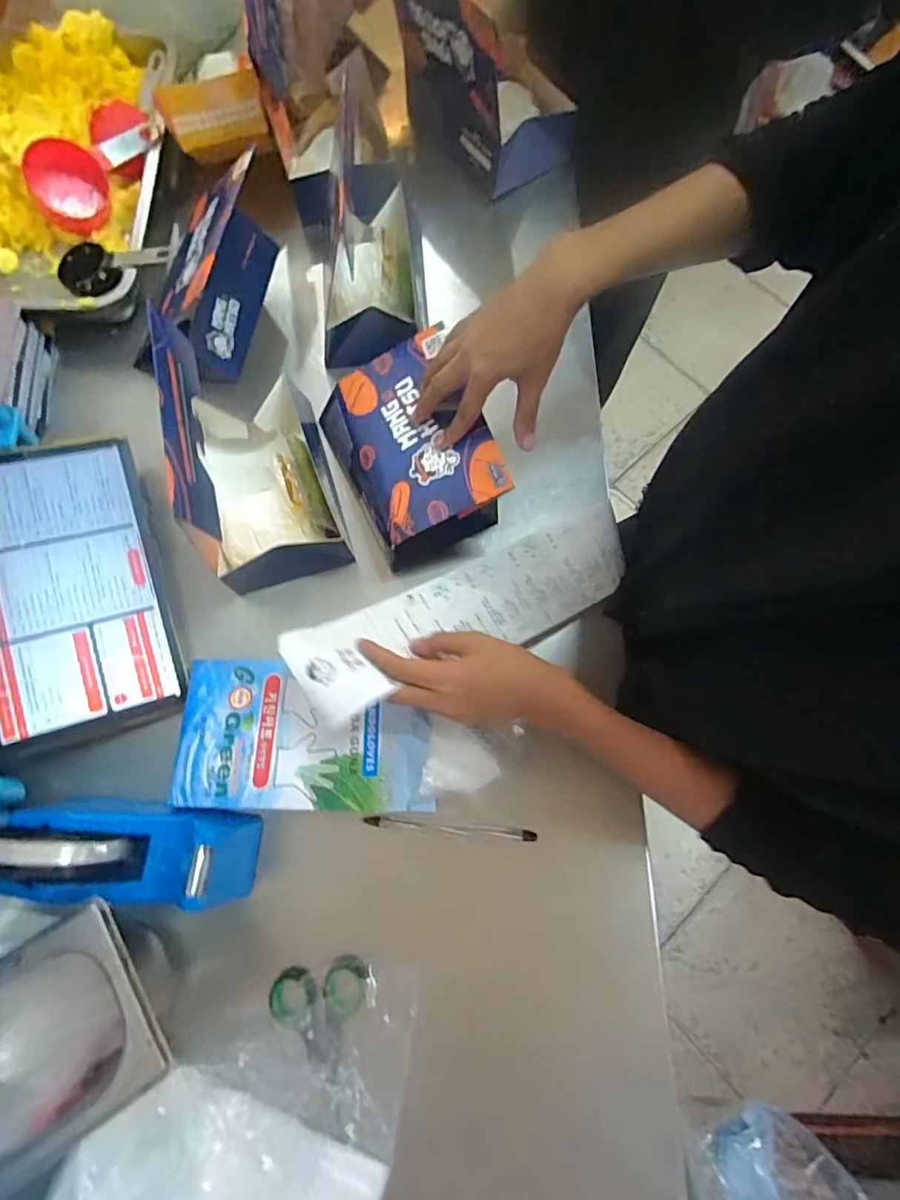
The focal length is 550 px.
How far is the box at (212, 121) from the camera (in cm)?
54.9
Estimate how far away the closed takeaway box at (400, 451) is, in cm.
48.4
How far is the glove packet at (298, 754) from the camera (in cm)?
43.5
